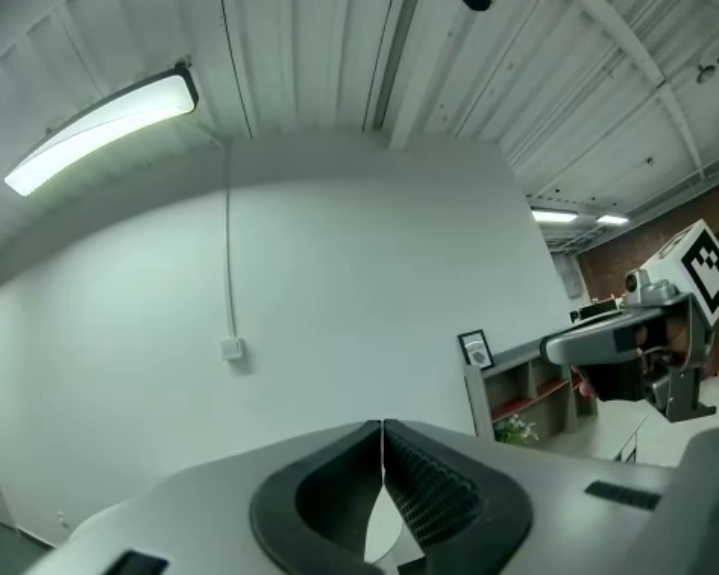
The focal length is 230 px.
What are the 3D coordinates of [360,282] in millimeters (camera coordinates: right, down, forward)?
(3, -22, 1061)

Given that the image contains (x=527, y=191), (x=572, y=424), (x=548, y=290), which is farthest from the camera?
(x=527, y=191)

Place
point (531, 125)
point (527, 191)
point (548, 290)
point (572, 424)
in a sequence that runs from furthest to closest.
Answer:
point (527, 191), point (531, 125), point (548, 290), point (572, 424)

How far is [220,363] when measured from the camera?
88.1 cm

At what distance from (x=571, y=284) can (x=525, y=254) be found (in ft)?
17.080

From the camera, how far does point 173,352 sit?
865mm

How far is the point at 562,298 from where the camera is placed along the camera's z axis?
1.227m

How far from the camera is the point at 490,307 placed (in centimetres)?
111.7

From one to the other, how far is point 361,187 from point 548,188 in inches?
107.93

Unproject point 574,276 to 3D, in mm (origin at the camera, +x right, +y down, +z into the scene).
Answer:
(5468, -423, 4475)

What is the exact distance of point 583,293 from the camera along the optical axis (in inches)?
172.81

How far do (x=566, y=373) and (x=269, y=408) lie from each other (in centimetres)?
154.3

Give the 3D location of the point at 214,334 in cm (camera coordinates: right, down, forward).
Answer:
(-63.8, 19.3, 91.4)

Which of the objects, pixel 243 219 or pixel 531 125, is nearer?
pixel 243 219

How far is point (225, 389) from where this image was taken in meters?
0.851

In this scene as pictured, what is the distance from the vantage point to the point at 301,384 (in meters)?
0.897

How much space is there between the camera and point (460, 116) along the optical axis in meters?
1.363

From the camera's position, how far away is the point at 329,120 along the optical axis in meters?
1.297

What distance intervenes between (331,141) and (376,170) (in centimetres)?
35.1

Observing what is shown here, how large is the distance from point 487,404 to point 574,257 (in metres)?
6.601

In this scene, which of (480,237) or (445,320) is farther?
(480,237)

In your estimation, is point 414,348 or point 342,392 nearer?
point 342,392

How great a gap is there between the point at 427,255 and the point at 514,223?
0.776 metres
